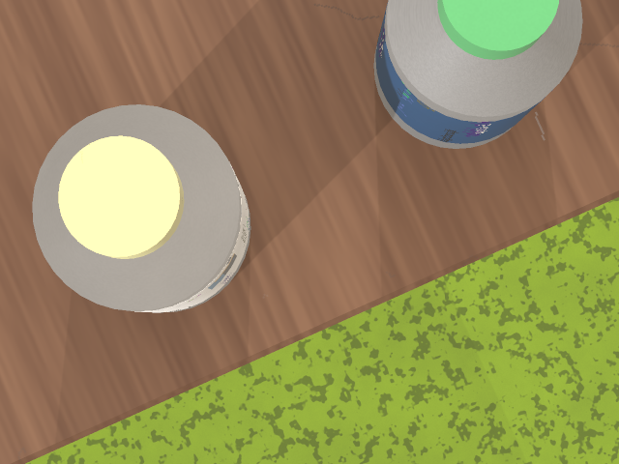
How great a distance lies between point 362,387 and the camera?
1.160m

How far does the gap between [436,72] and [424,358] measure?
770 mm

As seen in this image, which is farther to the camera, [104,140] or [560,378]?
[560,378]

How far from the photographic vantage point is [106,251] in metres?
0.369

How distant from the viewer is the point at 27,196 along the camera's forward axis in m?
0.491

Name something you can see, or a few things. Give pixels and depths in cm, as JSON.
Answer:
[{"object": "bottle", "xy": [140, 211], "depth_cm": 37.0}]

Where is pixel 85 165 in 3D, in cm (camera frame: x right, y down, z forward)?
(-5.5, -1.6, 37.0)

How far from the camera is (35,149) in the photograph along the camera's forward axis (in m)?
0.492

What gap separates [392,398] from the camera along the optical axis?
116.0 centimetres

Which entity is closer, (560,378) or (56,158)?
(56,158)

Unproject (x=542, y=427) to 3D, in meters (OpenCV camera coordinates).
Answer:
(0.180, 0.151, 1.159)

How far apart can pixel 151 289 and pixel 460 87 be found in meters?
0.100

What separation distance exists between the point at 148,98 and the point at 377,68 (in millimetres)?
78

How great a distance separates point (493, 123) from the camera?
42.9cm

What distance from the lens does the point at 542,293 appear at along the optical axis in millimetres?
1165

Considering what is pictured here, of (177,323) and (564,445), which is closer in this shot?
(177,323)

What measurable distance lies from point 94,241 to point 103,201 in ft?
0.033

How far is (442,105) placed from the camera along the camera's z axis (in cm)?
41.4
